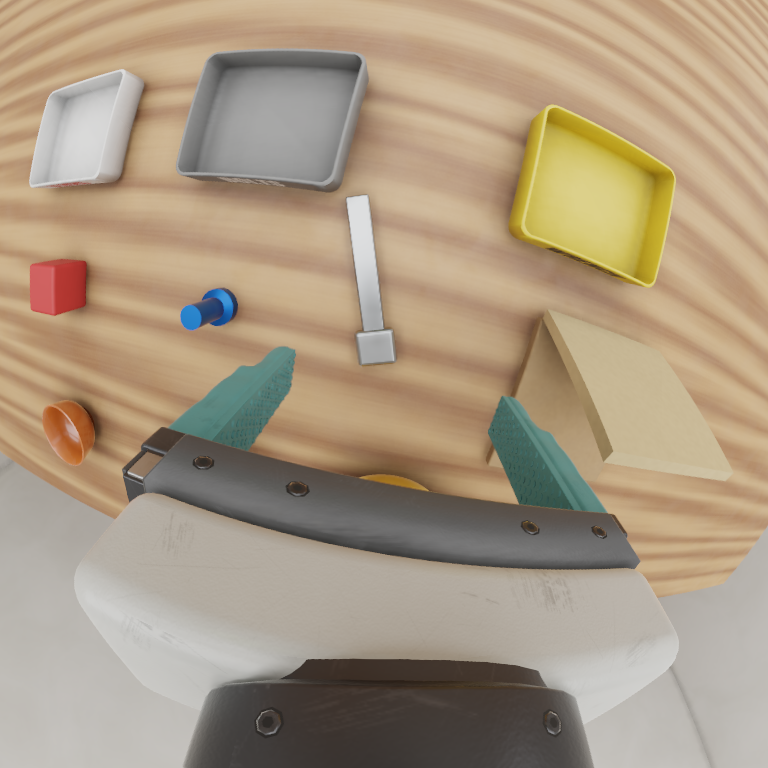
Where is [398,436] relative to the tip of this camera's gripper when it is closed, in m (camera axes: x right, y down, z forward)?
(0.007, 0.043, 0.131)

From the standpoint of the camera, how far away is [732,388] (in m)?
0.28

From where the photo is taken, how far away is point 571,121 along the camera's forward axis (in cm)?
19.0

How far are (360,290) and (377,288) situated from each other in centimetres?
1.3

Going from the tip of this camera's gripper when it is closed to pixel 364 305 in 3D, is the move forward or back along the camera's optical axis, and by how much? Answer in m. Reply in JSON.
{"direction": "forward", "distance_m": 0.081}

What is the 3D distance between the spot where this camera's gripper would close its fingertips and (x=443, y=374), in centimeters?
11.7

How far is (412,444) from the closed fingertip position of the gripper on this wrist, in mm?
144

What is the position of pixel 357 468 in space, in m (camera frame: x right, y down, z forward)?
(-0.025, 0.080, 0.330)

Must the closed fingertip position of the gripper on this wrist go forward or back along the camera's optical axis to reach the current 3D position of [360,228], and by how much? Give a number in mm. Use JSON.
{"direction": "forward", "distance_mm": 60}

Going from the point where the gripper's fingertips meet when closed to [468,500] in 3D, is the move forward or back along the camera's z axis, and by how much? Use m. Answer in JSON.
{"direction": "back", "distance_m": 0.111}

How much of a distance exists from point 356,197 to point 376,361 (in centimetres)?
12.9

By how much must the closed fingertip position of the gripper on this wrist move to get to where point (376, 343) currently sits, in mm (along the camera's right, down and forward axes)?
(-12, -36, 90)

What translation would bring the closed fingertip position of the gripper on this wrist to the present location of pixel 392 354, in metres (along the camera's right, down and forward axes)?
(0.000, -0.028, 0.093)

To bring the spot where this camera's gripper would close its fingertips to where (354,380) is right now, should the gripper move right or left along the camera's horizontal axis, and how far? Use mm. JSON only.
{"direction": "left", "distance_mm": 31}

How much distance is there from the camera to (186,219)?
9.81 inches

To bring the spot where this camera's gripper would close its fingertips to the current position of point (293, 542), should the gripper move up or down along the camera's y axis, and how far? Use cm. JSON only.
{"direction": "down", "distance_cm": 2.1}

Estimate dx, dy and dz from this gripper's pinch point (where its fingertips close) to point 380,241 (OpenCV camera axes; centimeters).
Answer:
(-0.9, -11.3, 7.0)

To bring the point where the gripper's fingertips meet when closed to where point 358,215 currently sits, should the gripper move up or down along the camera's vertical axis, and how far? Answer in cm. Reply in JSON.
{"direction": "up", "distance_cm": 12.9}

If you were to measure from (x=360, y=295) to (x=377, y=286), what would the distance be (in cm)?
1.5

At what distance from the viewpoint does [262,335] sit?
286 mm
